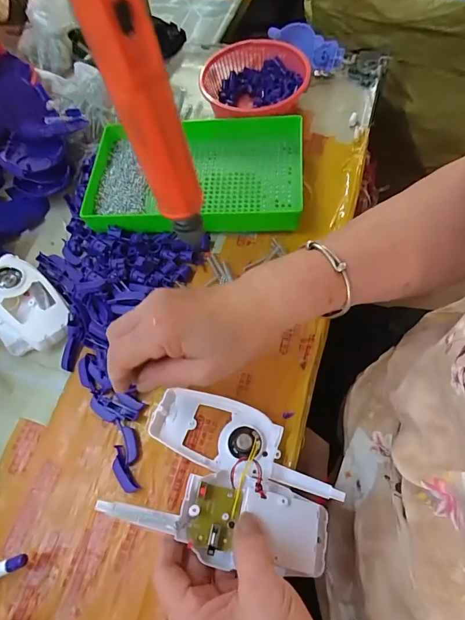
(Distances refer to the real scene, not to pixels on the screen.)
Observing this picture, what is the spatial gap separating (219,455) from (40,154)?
0.43m

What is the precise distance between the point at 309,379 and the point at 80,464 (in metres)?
0.22

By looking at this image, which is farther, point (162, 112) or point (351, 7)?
point (351, 7)

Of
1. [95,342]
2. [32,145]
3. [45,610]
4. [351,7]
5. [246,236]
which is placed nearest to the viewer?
[45,610]

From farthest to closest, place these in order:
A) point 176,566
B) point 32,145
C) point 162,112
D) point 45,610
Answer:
point 32,145 > point 45,610 > point 176,566 > point 162,112

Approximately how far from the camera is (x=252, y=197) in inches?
17.92

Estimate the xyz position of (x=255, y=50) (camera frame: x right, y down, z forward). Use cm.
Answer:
(3.1, -34.8, 54.1)

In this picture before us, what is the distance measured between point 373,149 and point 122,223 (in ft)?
1.36

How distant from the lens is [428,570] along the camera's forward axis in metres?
0.23

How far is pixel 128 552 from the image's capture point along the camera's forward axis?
311mm

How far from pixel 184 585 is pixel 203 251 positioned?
0.31m

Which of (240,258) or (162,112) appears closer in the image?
(162,112)

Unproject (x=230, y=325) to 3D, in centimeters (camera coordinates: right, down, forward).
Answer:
(-0.1, 1.1, 26.5)

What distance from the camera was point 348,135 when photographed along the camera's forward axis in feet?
1.66

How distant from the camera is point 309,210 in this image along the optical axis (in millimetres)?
460

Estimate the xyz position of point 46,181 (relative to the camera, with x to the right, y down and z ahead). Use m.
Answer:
(-0.226, -0.156, 0.480)

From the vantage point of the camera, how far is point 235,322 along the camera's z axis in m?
0.27

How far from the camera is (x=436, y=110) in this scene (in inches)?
22.86

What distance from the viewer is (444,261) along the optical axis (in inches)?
12.85

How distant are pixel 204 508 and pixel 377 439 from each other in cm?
15.4

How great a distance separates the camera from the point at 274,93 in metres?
0.52

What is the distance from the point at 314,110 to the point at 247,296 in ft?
1.22

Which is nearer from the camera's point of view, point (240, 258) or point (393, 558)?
point (393, 558)
